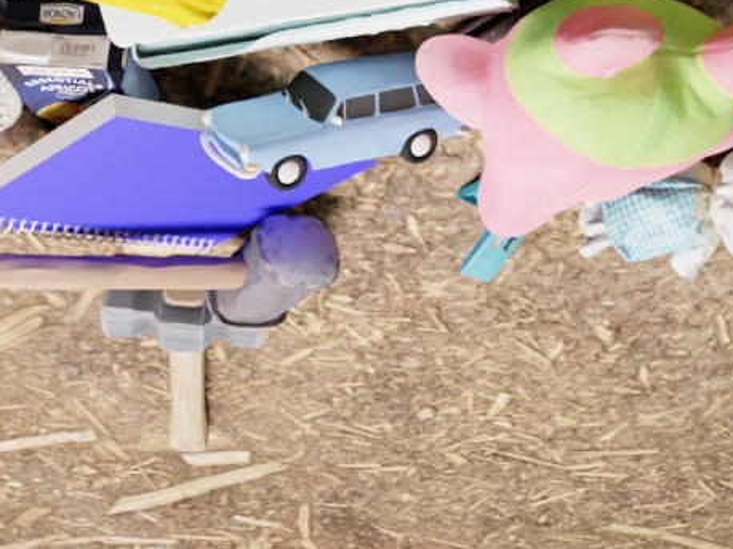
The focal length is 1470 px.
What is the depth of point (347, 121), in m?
0.78
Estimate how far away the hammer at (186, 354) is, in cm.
118.2
